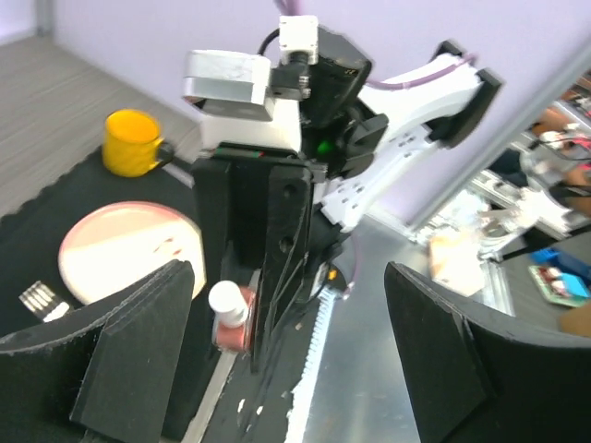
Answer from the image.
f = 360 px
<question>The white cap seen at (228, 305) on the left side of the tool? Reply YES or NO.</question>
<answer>YES</answer>
